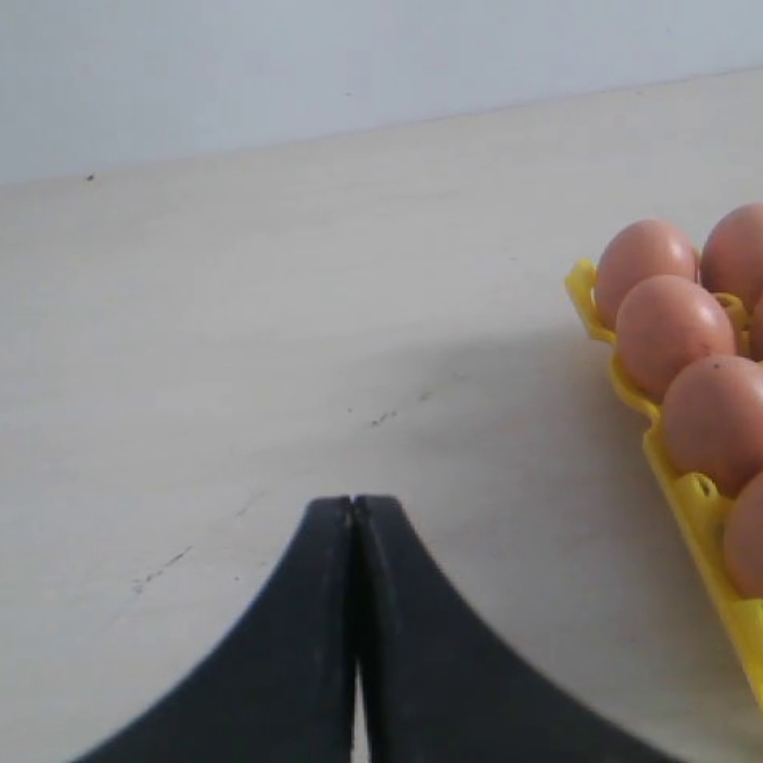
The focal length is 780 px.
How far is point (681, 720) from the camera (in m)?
0.241
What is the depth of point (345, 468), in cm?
34.8
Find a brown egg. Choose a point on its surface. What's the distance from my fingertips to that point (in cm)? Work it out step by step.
Where the fingertips would meet: at (354, 554), depth ≈ 12.0 cm
Brown egg: at (673, 325), depth ≈ 28.8 cm
Forward = object depth − fingertip depth = 28.8 − 12.0 = 16.8 cm
Right of the fingertips ≈ 11.9 cm
Down from the fingertips ≈ -4.0 cm
Total distance = √(forward² + right² + down²) = √(16.8² + 11.9² + (-4.0)²) = 21.0 cm
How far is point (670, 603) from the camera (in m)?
0.272
